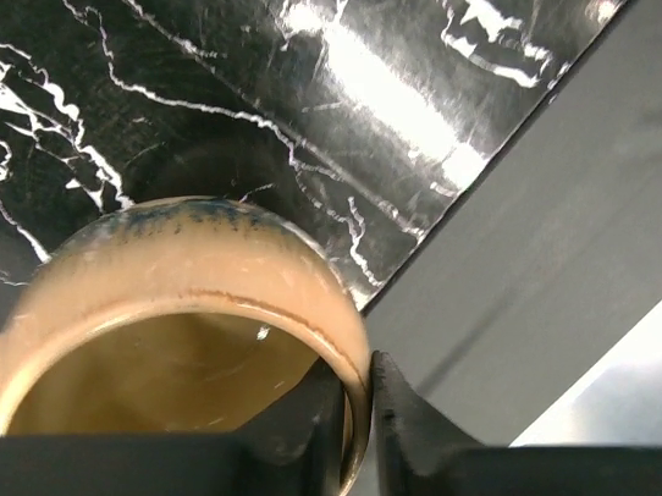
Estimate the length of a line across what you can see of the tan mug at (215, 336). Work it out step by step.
Real size ≈ 8.4 cm
Edge pixels: (18, 305), (369, 360)
Apparent size = √((369 − 18)² + (360 − 305)²) = 355 px
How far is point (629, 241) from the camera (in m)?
0.222
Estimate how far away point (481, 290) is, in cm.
22.3
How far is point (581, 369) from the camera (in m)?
0.252
